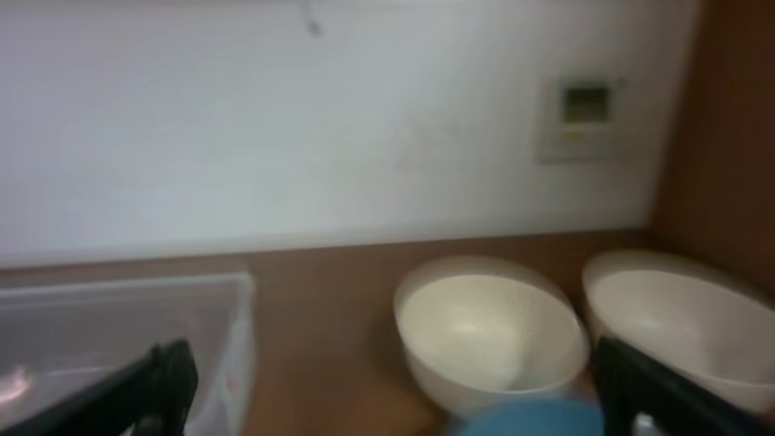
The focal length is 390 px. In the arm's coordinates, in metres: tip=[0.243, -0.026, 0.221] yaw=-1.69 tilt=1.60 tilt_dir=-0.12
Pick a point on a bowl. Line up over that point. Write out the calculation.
Bowl: at (493, 337)
Spot straight below the gripper: below the picture
Offset right in the picture ≈ 0.117 m
Offset up in the picture ≈ 0.284 m
Picture right, in the arm's axes = (cos(yaw), sin(yaw)) = (cos(-1.69), sin(-1.69)) = (-0.119, -0.993)
Picture up, in the arm's axes = (-sin(yaw), cos(yaw)) = (0.993, -0.119)
Move = offset right · picture right + offset up · picture up = 0.117 · (-0.119, -0.993) + 0.284 · (0.993, -0.119) = (0.268, -0.150) m
New position = tip + move = (0.243, -0.026) + (0.268, -0.150) = (0.511, -0.176) m
Length of the move = √(0.268² + (-0.150)²) = 0.307 m
Lined up already (within 0.02 m)? 0.307 ≥ 0.02, so no
